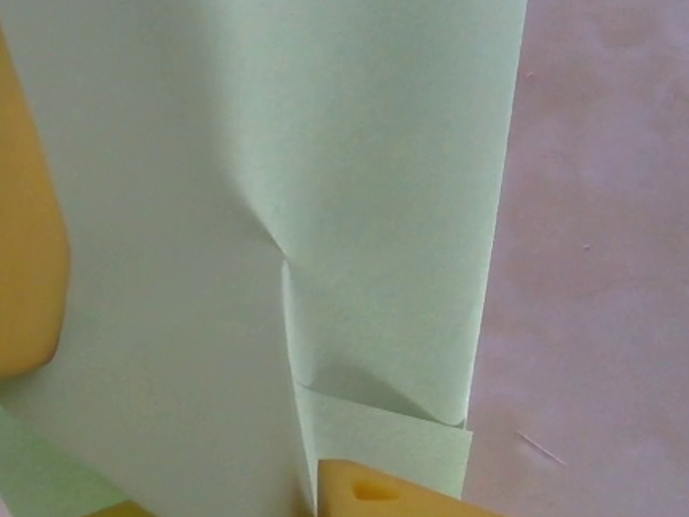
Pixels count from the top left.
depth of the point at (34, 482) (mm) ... 104
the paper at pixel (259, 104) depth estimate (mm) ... 116
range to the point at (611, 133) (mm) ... 124
